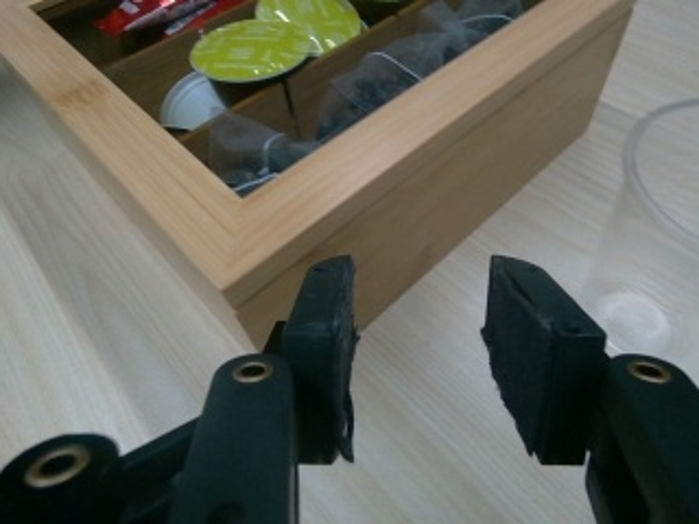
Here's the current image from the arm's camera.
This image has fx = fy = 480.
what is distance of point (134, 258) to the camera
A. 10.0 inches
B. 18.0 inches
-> A
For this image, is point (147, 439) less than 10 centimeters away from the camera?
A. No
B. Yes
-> A
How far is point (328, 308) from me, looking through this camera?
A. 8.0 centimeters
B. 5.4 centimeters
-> A
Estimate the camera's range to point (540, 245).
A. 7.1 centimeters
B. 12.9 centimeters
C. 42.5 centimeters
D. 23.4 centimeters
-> D
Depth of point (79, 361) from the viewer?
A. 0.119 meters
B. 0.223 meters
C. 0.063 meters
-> B
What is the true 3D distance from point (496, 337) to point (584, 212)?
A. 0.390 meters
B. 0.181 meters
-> B
